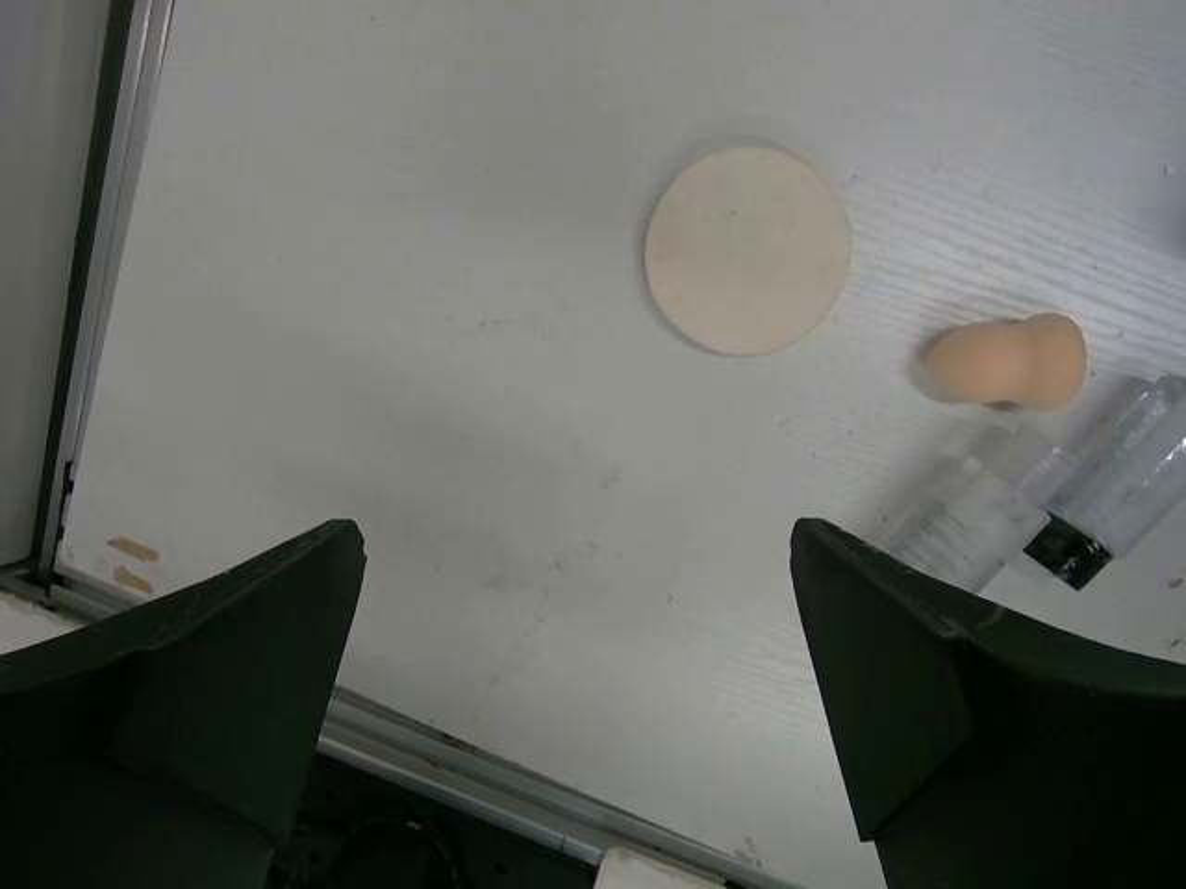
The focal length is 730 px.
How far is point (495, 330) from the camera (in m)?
0.347
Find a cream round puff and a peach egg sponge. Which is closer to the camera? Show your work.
Cream round puff: at (745, 250), depth ≈ 31.3 cm
Peach egg sponge: at (1005, 362), depth ≈ 28.1 cm
Depths: 28.1 < 31.3
Closer: peach egg sponge
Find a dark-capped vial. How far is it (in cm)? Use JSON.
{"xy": [1112, 473], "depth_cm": 28.3}
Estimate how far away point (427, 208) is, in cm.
34.4
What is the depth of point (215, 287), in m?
0.369
